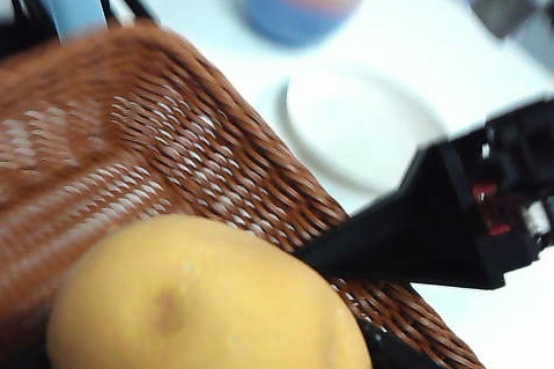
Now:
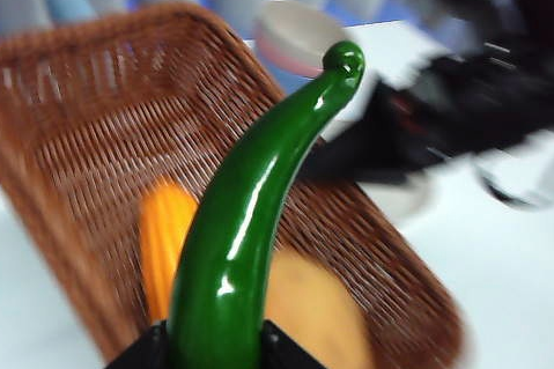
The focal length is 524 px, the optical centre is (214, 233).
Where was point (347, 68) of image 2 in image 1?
moved
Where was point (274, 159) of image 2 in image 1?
moved
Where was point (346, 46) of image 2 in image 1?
moved
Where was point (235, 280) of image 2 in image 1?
moved
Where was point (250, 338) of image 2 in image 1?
moved
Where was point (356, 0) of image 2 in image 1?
out of view
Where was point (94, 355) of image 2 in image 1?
out of view
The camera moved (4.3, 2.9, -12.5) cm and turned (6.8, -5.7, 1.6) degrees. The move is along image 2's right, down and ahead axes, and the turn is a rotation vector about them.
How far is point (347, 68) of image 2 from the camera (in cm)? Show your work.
Match in image 1: it moved, so can't triangulate
Depth ≈ 14.0 cm
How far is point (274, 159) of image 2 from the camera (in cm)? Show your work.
Match in image 1: it moved, so can't triangulate
Depth ≈ 12.2 cm
